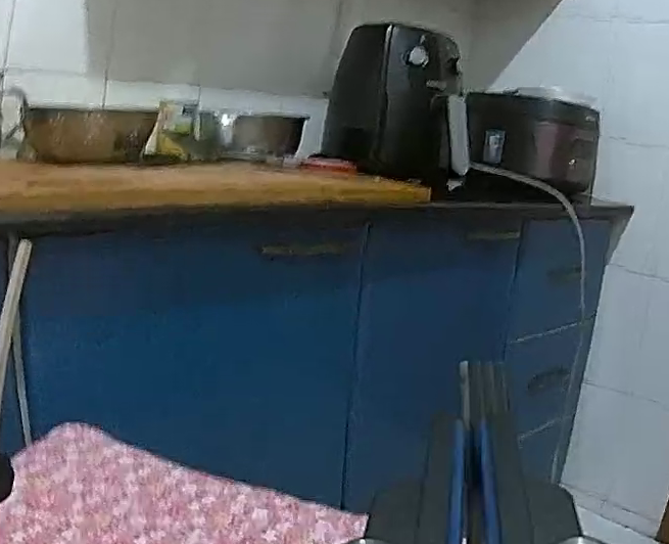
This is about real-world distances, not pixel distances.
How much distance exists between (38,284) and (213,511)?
0.288 m

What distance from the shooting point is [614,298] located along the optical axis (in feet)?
4.487

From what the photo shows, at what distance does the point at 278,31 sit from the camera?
4.091ft

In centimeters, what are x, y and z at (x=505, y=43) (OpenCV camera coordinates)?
(43.3, -60.9, 154.0)

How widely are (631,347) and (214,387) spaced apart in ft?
3.373

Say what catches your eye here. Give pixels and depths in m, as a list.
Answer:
- fork [483,398]: 0.121 m

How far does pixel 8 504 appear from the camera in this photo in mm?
422

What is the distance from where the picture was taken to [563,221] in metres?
1.165

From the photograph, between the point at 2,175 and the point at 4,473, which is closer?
the point at 4,473

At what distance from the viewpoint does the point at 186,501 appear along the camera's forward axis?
0.474 m

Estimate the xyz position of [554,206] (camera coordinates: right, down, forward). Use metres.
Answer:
(0.400, -0.123, 1.097)

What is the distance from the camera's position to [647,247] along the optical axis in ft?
4.258

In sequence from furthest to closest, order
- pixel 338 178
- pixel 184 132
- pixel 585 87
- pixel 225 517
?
1. pixel 585 87
2. pixel 184 132
3. pixel 338 178
4. pixel 225 517

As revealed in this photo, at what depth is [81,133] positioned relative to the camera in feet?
2.444

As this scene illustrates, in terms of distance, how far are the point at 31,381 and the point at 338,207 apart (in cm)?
42.1

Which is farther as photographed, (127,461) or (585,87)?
(585,87)

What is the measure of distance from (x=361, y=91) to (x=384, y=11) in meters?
0.402

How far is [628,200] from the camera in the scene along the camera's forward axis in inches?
52.09
